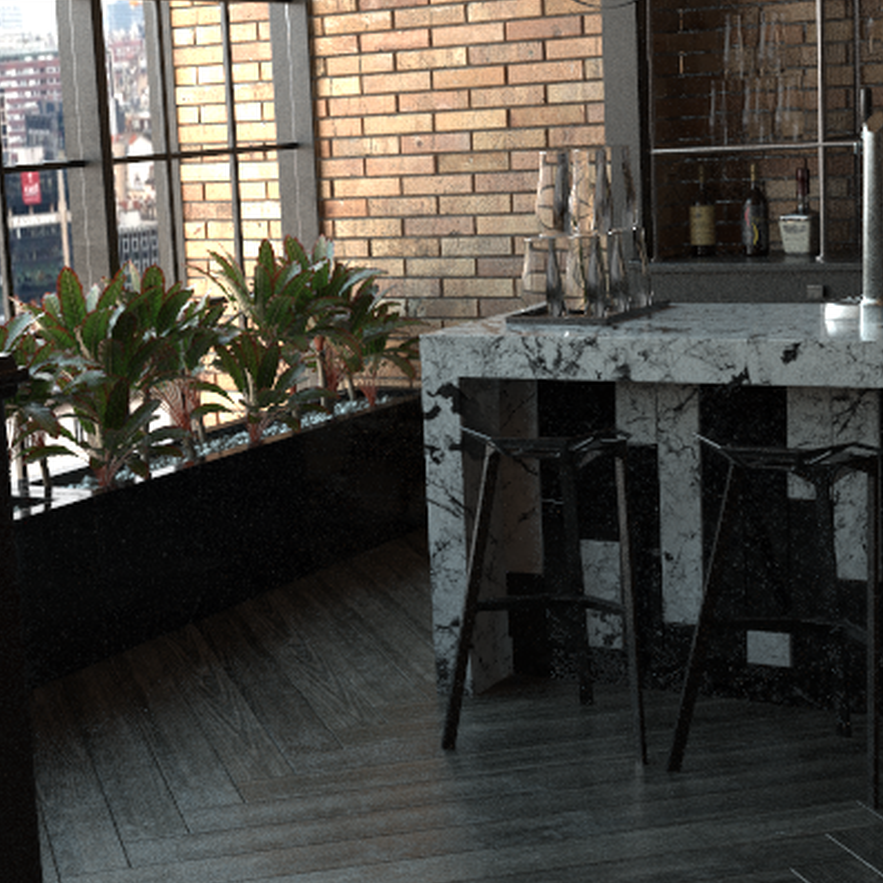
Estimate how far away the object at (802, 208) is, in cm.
638.1
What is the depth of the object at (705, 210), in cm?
659.1
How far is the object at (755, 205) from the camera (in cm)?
645.8
